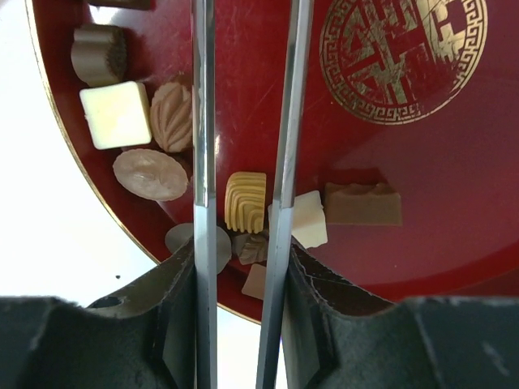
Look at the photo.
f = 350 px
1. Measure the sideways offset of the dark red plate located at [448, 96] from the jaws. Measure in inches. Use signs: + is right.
3.7
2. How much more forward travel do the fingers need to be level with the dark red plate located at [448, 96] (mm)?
54
